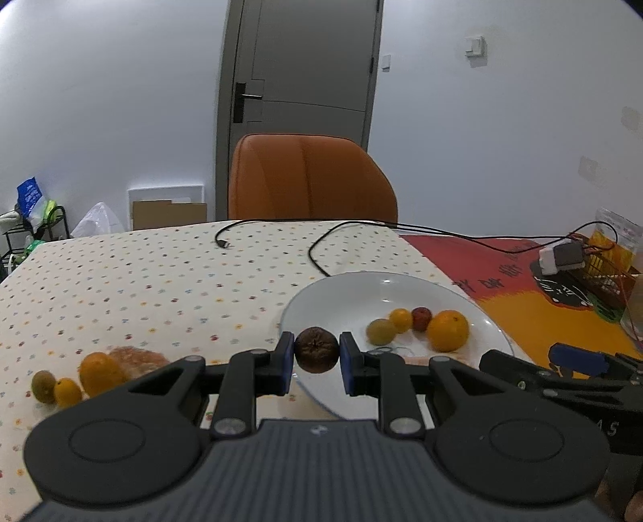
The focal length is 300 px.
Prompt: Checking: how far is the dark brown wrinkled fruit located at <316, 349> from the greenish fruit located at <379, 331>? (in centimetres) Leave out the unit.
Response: 14.0

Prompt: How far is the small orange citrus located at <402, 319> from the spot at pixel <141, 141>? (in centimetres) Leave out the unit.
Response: 167.5

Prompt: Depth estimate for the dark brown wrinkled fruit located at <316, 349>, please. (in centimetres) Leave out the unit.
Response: 13.6

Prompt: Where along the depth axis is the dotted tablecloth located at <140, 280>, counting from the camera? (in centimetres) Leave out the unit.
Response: 33.1

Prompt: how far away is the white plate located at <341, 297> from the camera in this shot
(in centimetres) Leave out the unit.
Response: 30.0

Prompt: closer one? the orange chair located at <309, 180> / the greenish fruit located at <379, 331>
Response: greenish fruit

